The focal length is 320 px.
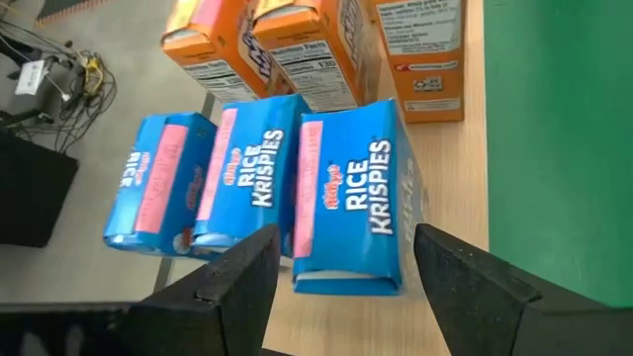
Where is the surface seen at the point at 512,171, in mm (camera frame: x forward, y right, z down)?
(343, 208, -10)

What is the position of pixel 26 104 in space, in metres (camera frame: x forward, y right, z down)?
(2.439, -2.255, -0.591)

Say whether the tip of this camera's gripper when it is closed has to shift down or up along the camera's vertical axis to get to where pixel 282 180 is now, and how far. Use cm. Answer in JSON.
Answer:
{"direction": "up", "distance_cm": 1.9}

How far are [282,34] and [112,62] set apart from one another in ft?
9.261

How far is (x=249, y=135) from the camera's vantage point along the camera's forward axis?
0.138 meters

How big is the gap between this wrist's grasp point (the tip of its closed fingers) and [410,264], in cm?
3.1

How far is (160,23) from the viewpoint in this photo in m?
2.304

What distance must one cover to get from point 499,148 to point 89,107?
8.998 feet

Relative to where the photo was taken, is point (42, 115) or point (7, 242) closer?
point (7, 242)

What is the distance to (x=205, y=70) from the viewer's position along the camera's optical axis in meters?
0.205

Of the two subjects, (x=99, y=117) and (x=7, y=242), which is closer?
(x=7, y=242)

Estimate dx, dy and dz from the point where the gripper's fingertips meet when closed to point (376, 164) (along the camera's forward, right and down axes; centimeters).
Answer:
(0.2, 1.0, -2.5)

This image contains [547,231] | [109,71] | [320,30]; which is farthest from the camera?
[109,71]

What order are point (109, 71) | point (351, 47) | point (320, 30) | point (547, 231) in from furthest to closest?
point (109, 71) → point (547, 231) → point (351, 47) → point (320, 30)

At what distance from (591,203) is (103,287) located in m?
2.015

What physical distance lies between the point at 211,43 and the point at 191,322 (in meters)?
0.173

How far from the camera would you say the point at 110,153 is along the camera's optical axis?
2.020m

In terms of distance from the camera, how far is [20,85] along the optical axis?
255.2cm

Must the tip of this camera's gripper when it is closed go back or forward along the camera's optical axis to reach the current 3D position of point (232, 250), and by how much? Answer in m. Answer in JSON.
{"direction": "back", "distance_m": 0.027}

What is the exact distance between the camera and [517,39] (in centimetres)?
39.0

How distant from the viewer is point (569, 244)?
302 millimetres

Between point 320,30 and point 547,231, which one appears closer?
point 320,30

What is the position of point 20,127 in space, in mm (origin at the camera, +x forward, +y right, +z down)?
(2495, -2354, -426)

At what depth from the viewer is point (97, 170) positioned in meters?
2.010

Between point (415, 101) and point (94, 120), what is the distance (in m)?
2.612

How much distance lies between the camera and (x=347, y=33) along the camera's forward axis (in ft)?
0.625

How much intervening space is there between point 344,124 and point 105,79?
283.3cm
